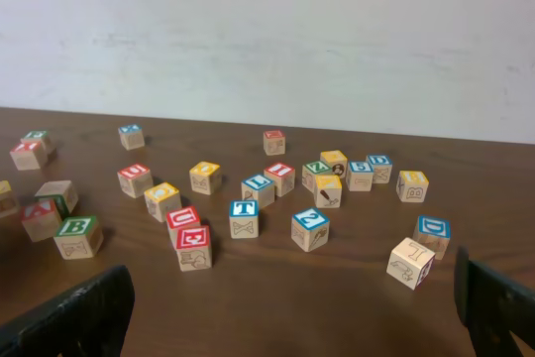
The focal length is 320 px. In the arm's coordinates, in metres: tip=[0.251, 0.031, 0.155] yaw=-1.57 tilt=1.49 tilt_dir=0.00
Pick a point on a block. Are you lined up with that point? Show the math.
Block: pixel (310, 222)
Where the gripper would land if lowered straight down: below the picture
Error right in the picture: about 0.018 m
Error up in the picture: about 0.203 m
Picture right, in the arm's axes = (cos(yaw), sin(yaw)) = (cos(-1.57), sin(-1.57)) = (0.001, -1.000)
Picture up, in the arm's axes = (-sin(yaw), cos(yaw)) = (1.000, 0.001)
Move = error right * picture right + error up * picture up = 0.018 * (0.001, -1.000) + 0.203 * (1.000, 0.001) = (0.203, -0.018) m
Goal = tip + move = (0.251, 0.031) + (0.203, -0.018) = (0.454, 0.013) m
Distance to move = sqrt(0.203^2 + (-0.018)^2) = 0.204 m
Lined up (within 0.02 m)? 0.204 >= 0.02, so no
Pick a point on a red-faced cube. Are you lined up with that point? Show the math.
Red-faced cube: pixel (279, 173)
Where the gripper would land if lowered straight down: below the picture
Error right in the picture: about -0.017 m
Error up in the picture: about 0.299 m
Picture right, in the arm's axes = (cos(yaw), sin(yaw)) = (cos(-1.57), sin(-1.57)) = (0.001, -1.000)
Picture up, in the arm's axes = (-sin(yaw), cos(yaw)) = (1.000, 0.001)
Move = error right * picture right + error up * picture up = -0.017 * (0.001, -1.000) + 0.299 * (1.000, 0.001) = (0.299, 0.017) m
Goal = tip + move = (0.251, 0.031) + (0.299, 0.017) = (0.550, 0.048) m
Distance to move = sqrt(0.299^2 + 0.017^2) = 0.299 m
Lined up (within 0.02 m)? 0.299 >= 0.02, so no
